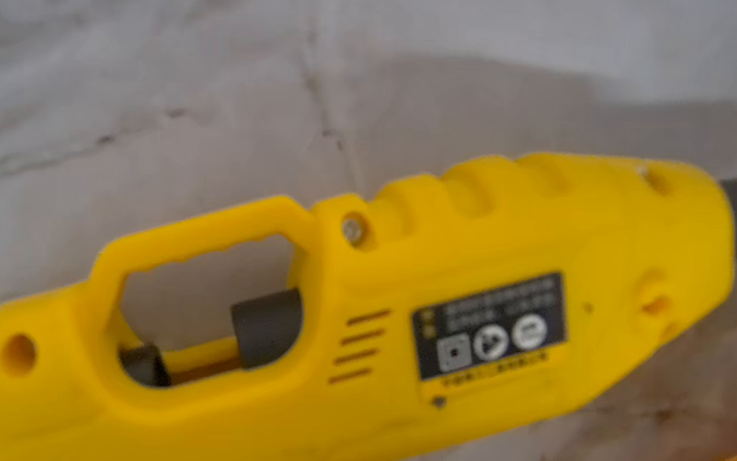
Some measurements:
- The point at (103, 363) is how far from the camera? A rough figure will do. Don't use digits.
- six centimetres
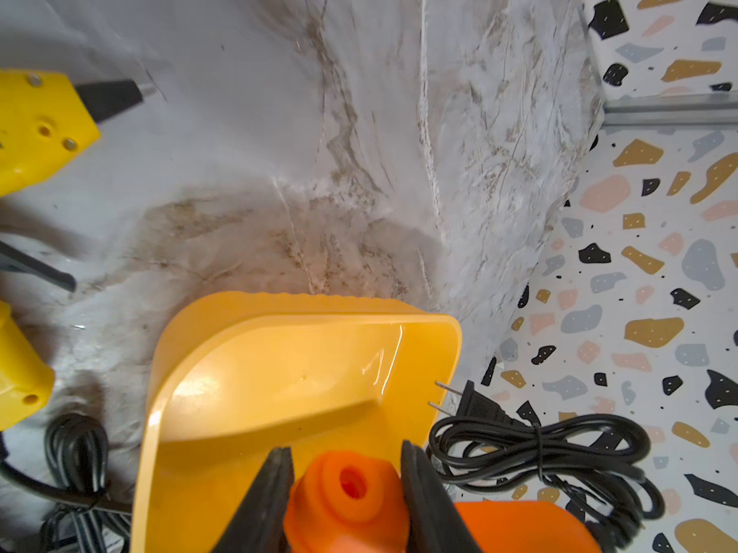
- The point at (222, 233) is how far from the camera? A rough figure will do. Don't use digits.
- eighteen centimetres
